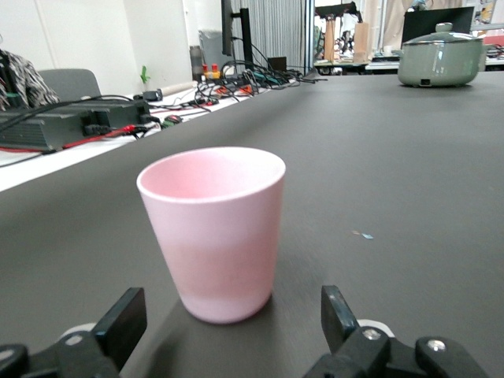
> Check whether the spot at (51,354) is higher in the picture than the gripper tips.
no
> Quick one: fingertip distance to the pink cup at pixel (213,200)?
7.3 centimetres
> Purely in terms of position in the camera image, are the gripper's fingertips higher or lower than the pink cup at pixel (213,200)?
lower
